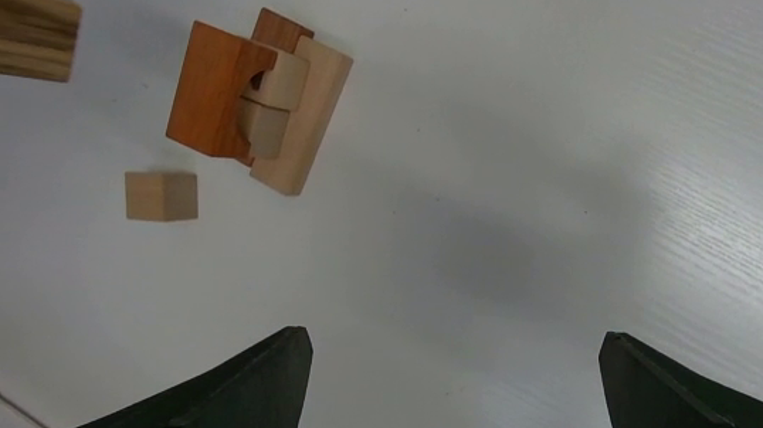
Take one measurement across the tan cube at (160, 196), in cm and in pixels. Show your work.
Physical size ≈ 2.9 cm
Edge pixels: (160, 172), (160, 220)
Apparent size = 220 − 172 = 48 px
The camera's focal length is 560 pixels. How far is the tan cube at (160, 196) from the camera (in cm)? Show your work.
Depth = focal length × physical size ÷ apparent size = 560 × 2.9 ÷ 48 = 33.8 cm
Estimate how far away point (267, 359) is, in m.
0.117
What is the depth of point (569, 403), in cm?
32.0
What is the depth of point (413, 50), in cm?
31.6
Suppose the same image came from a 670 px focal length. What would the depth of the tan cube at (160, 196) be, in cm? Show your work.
Depth = focal length × physical size ÷ apparent size = 670 × 2.9 ÷ 48 = 40.5 cm
